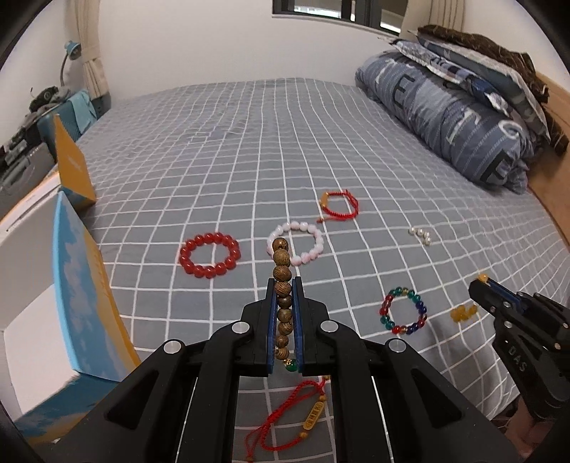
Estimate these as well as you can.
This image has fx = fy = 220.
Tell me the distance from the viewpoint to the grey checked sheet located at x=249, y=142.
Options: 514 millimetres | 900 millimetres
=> 514 millimetres
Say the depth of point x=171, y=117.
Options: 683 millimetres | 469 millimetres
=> 683 millimetres
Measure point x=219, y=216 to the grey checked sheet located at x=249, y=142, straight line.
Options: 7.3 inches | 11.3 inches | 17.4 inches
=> 11.3 inches
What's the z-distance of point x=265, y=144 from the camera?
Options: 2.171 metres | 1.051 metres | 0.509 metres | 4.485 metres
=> 0.509 metres
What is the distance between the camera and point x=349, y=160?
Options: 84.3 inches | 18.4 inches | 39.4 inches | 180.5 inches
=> 18.4 inches
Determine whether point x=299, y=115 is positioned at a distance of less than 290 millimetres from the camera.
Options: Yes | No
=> No
